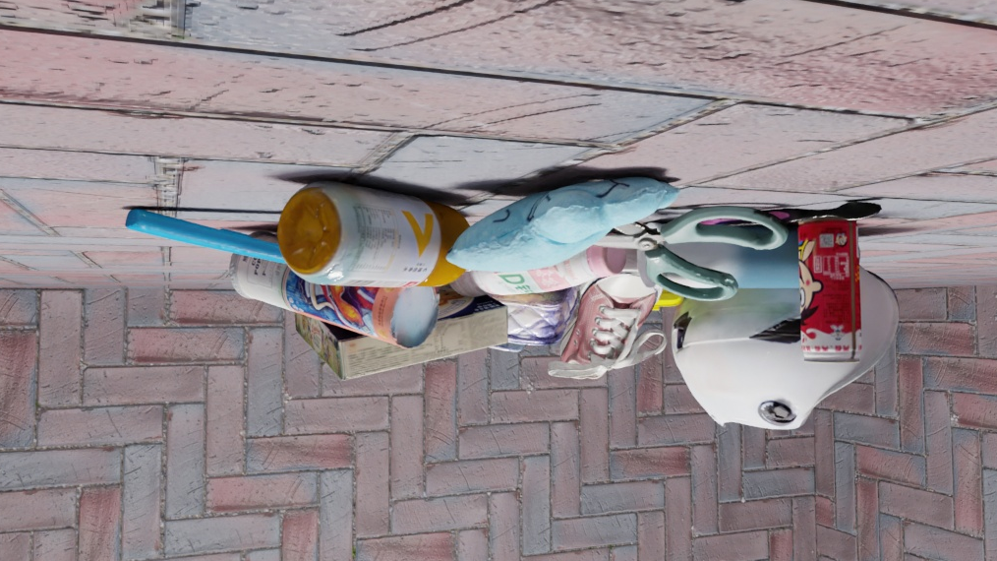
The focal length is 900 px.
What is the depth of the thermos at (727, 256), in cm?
88.5
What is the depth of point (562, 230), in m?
0.59
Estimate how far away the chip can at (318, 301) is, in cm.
86.8
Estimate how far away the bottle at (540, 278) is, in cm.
89.5
